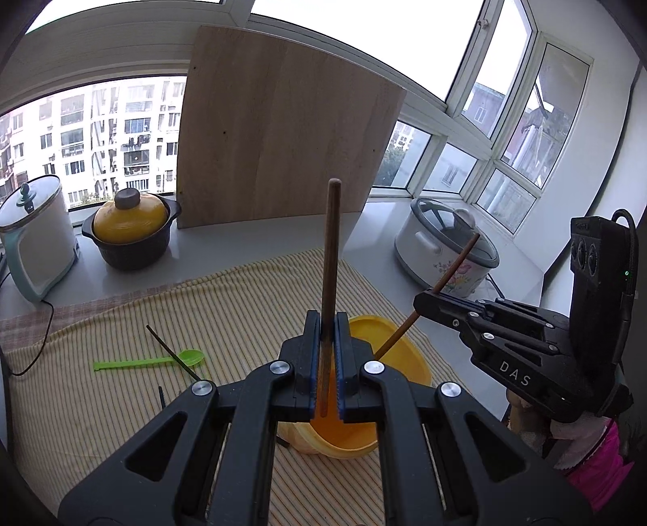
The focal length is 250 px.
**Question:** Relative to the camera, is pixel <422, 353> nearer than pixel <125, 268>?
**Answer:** no

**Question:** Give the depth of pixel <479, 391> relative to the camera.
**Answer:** around 37.2 cm

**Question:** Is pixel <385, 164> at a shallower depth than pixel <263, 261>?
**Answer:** no

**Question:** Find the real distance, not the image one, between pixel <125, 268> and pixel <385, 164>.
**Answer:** around 89.6 cm

